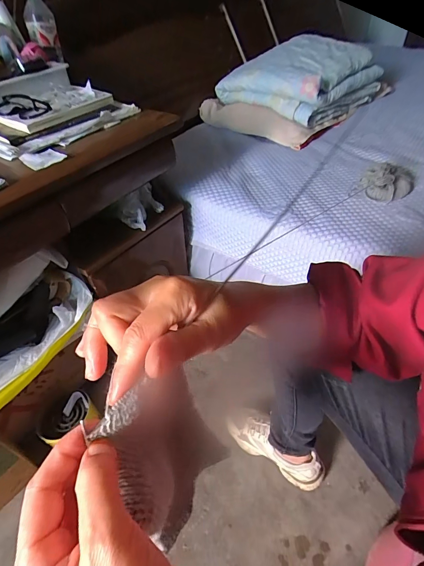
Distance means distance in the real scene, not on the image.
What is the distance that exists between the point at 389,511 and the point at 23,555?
825 mm

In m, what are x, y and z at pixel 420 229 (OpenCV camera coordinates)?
(0.432, -0.111, 0.670)

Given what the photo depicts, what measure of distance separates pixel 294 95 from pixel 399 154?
36.1cm

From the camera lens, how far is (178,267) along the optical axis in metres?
0.991

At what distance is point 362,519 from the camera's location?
0.712 meters

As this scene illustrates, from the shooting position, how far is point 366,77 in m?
1.138

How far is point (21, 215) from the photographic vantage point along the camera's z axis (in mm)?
534

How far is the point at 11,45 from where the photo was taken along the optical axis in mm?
753

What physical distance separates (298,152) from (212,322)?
92.1 centimetres

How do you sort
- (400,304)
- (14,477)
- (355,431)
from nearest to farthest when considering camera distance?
(400,304)
(355,431)
(14,477)

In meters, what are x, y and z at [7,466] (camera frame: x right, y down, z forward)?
(-0.467, 0.419, 0.741)

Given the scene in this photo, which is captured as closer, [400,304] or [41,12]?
[400,304]

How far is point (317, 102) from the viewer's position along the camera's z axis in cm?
98.6

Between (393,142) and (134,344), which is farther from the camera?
(393,142)

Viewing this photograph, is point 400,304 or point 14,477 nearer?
point 400,304

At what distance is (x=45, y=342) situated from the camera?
2.239 feet

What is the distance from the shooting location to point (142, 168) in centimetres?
69.3

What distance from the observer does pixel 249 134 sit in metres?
1.063

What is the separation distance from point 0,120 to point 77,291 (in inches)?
14.73

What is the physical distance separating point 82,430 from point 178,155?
3.629ft

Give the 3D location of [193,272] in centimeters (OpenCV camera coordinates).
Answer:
(-5.8, -3.2, 100.3)

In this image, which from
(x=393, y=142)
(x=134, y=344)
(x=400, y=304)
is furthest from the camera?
(x=393, y=142)

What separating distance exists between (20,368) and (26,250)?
9.16 inches
